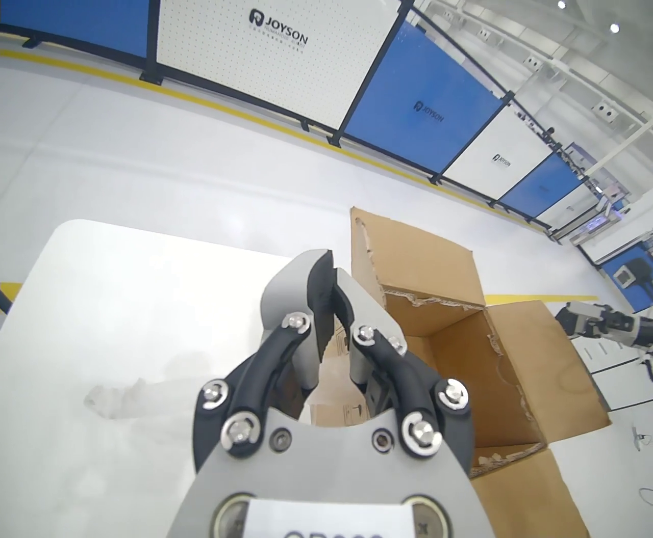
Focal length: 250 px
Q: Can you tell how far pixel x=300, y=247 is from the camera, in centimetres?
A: Around 139.8 cm.
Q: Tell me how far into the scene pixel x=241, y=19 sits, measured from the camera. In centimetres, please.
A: The camera is 144.9 cm from pixel x=241, y=19.
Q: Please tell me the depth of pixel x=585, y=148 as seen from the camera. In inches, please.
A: The depth is 169.6 in.
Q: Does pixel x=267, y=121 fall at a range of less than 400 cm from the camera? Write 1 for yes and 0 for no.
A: 1
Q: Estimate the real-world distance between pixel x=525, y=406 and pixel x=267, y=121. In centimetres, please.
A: About 235.9 cm.
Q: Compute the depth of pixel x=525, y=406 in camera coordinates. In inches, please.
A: Looks like 13.9 in.
